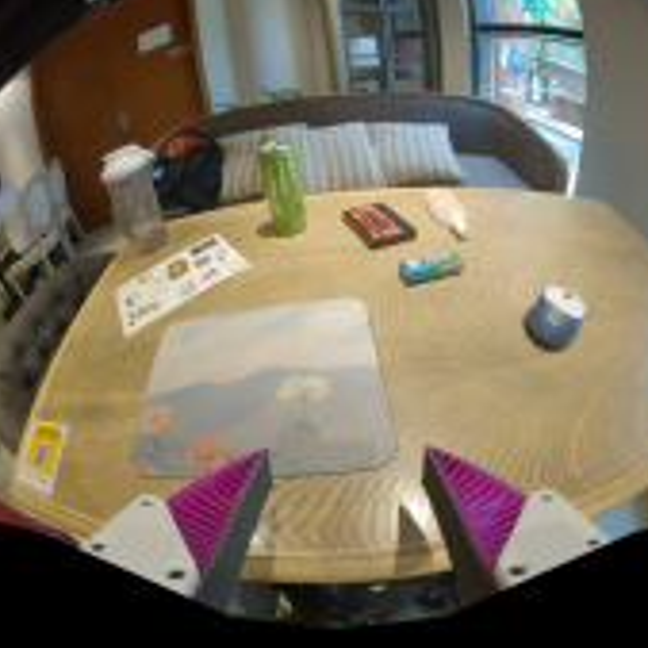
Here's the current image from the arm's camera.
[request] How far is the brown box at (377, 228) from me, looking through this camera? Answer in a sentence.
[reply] The picture puts the brown box at (377, 228) at a depth of 49.8 cm.
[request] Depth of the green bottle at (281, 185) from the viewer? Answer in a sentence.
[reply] The camera depth at the green bottle at (281, 185) is 48.3 cm.
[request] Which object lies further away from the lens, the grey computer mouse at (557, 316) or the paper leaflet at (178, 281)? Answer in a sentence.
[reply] In this photo, of the grey computer mouse at (557, 316) and the paper leaflet at (178, 281), the more distant one is the paper leaflet.
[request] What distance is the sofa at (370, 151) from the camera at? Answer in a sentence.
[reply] In camera coordinates, the sofa at (370, 151) has a depth of 119.0 cm.
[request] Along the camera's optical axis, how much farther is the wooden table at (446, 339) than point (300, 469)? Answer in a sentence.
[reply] Seen from the camera, the wooden table at (446, 339) lies further off than point (300, 469) by about 8.2 cm.
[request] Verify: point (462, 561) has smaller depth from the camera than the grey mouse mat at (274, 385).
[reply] Yes.
